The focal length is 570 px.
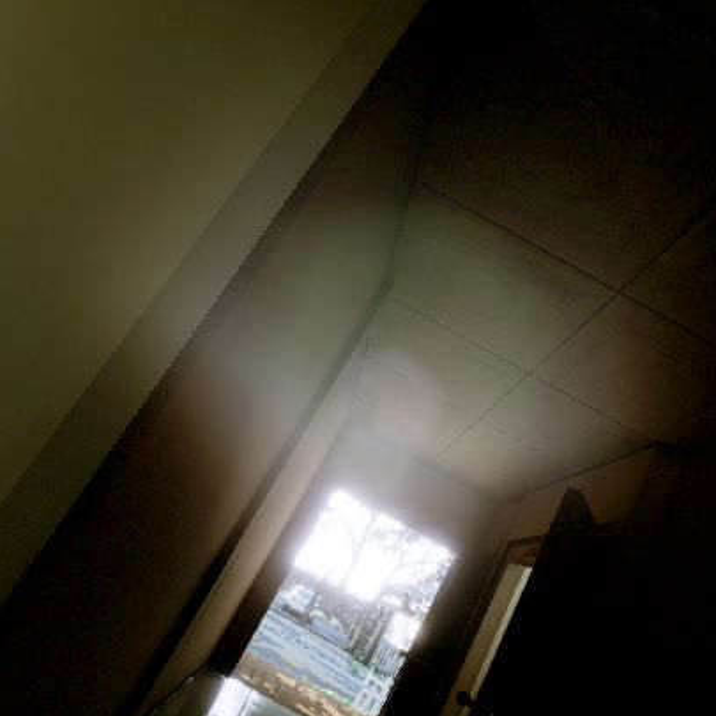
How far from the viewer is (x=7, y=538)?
0.95 metres

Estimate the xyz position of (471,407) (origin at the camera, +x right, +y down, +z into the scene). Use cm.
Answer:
(85, 38, 419)

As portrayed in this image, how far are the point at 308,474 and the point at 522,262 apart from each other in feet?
10.2

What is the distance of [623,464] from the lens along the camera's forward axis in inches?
139

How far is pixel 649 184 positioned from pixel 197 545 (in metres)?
2.05

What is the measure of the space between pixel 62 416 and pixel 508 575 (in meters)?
4.34

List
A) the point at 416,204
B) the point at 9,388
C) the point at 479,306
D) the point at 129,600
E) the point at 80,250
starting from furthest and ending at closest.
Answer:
1. the point at 479,306
2. the point at 416,204
3. the point at 129,600
4. the point at 80,250
5. the point at 9,388

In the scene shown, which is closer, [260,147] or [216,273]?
[216,273]

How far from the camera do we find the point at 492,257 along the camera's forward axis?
2.69 m

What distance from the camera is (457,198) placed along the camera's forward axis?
2502mm

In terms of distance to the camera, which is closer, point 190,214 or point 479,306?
point 190,214

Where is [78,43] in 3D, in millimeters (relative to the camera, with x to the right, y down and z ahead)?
(-592, -658, 1340)

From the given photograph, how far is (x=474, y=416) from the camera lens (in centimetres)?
429

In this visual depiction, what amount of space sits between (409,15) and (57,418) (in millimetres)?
1209

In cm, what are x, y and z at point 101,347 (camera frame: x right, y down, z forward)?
(-48, -1, 109)

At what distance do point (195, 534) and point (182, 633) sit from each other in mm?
887

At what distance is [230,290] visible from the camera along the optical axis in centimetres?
120

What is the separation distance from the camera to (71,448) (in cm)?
101

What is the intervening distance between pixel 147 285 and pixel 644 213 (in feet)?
5.69

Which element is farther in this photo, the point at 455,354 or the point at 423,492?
the point at 423,492

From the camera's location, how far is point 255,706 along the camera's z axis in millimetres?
4618

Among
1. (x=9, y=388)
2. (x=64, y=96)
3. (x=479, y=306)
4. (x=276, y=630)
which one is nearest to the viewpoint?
(x=9, y=388)

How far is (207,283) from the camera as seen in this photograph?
1.16 m
